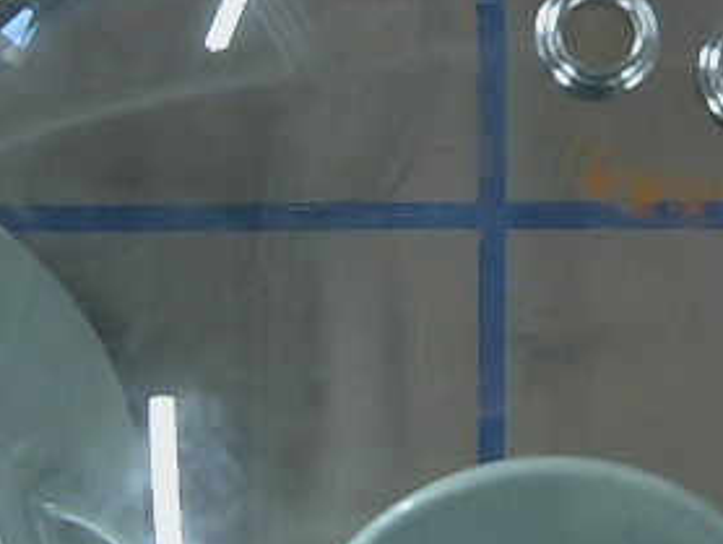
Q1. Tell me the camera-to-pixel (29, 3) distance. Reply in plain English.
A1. From the viewpoint of this photo, pixel (29, 3) is 179 millimetres away.

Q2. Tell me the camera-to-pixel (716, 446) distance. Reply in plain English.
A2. From the viewpoint of this photo, pixel (716, 446) is 432 millimetres away.

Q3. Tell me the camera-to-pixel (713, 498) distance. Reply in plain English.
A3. From the viewpoint of this photo, pixel (713, 498) is 434 millimetres away.

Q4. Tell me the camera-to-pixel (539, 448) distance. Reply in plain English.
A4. From the viewpoint of this photo, pixel (539, 448) is 441 millimetres away.

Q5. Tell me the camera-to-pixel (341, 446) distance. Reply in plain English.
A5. From the viewpoint of this photo, pixel (341, 446) is 421 millimetres away.

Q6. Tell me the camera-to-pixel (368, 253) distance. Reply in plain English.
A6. From the viewpoint of this photo, pixel (368, 253) is 434 millimetres away.

